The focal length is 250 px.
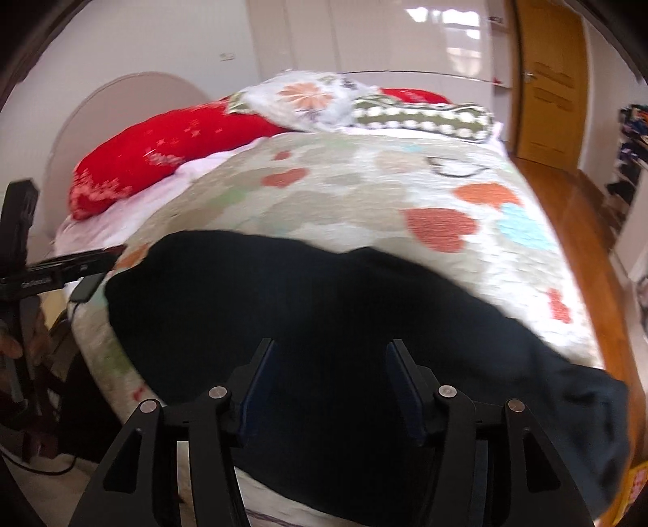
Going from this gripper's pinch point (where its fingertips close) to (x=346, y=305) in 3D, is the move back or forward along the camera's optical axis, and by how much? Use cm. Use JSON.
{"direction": "forward", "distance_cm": 5.0}

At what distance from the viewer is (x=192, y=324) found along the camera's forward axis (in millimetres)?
191

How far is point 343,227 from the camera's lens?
295 mm

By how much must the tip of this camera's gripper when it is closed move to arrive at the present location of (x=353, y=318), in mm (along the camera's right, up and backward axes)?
(15, 10, -44)

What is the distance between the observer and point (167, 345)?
183mm

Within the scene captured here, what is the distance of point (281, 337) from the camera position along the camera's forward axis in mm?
175

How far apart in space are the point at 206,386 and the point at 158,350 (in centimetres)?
6.8

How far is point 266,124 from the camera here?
0.720 metres

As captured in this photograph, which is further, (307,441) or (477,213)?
(477,213)

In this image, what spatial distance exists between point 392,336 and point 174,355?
0.177m

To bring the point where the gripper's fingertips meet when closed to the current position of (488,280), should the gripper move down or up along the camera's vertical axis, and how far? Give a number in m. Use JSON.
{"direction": "up", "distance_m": 0.036}

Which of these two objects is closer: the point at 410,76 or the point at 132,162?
the point at 132,162

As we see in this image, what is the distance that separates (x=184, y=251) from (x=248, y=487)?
0.754 ft

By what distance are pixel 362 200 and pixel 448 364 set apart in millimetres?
254

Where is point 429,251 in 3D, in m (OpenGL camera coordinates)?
(0.102, 0.029, -0.244)

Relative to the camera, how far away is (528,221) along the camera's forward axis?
25.9 centimetres

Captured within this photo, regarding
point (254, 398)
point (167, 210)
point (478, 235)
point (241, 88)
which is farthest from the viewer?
point (241, 88)

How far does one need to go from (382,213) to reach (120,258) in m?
0.471

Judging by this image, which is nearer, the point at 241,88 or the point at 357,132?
the point at 357,132

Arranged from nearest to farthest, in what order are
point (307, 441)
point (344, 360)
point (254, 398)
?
point (254, 398) → point (307, 441) → point (344, 360)

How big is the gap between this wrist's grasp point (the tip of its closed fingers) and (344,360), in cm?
3.4

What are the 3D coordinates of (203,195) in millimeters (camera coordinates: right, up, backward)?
(-269, 178, -462)

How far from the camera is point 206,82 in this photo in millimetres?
1381

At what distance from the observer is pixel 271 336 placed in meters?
0.176

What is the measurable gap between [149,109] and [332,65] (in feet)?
5.041

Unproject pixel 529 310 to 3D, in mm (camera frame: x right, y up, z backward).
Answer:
(185, -29, -178)

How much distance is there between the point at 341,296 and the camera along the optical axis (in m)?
0.183
